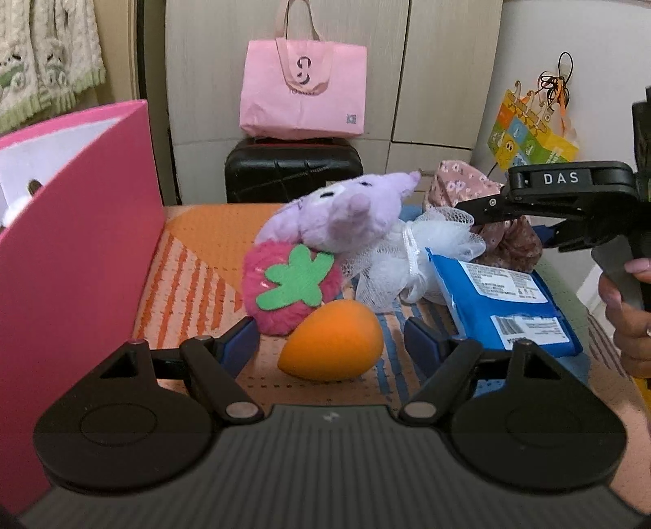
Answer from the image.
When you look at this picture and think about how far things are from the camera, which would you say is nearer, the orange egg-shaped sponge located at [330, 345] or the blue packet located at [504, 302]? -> The orange egg-shaped sponge is the nearer one.
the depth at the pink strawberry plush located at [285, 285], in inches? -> About 6.2 inches.
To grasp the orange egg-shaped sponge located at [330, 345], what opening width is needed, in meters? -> About 0.049 meters, judging by the image.
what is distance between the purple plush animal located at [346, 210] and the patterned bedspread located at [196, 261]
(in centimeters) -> Roughly 12.6 centimeters.
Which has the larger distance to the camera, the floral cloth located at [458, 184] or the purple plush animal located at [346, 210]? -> The floral cloth.
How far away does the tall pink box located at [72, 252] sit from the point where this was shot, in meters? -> Roughly 0.096 meters.
